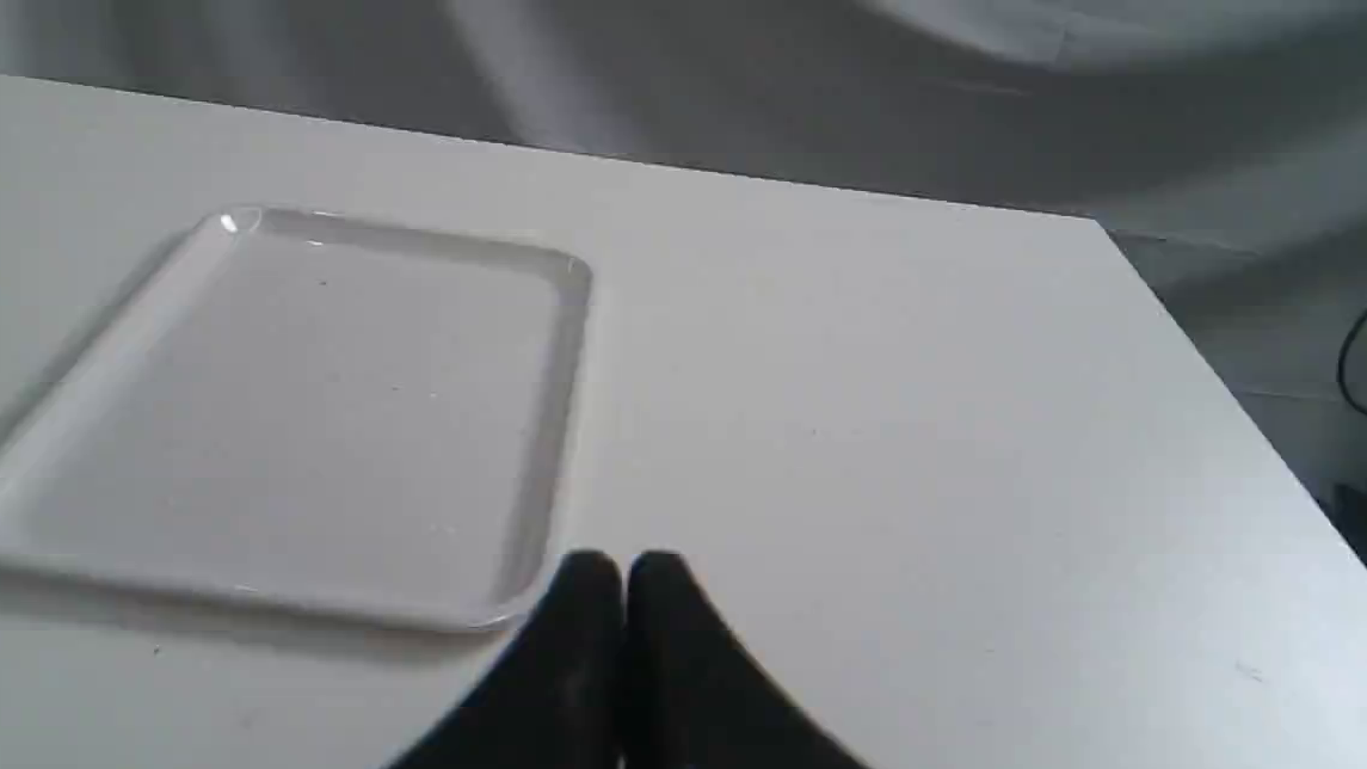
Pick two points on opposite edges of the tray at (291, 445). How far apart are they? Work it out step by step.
Actual size ≈ 17.8 cm
Edge pixels: (63, 378), (567, 446)
Size in the image = √((567 - 63)² + (446 - 378)²) = 509 px
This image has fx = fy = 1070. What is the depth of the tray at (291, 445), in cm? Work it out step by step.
Depth = focal length · actual size / size in the image = 1070 · 17.8 / 509 = 37.4 cm
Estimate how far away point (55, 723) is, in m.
0.266
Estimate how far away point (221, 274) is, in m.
0.458
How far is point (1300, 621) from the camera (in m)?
0.384
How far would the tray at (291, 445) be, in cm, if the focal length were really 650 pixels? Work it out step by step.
Depth = focal length · actual size / size in the image = 650 · 17.8 / 509 = 22.7 cm
